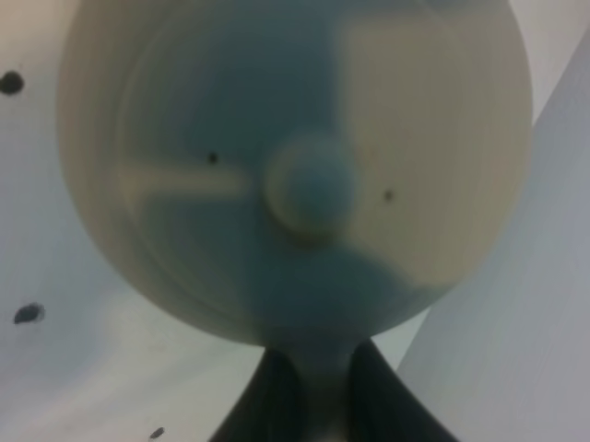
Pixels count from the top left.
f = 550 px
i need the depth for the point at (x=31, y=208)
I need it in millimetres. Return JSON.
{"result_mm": 166}
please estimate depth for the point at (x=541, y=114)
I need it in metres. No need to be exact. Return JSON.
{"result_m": 0.34}
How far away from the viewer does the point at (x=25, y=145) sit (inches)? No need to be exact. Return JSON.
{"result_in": 6}
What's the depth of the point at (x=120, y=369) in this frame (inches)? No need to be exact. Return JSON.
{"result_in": 9}
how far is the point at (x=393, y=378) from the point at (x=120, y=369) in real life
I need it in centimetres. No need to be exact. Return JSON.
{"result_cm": 16}
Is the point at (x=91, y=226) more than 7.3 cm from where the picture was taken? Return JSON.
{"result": true}
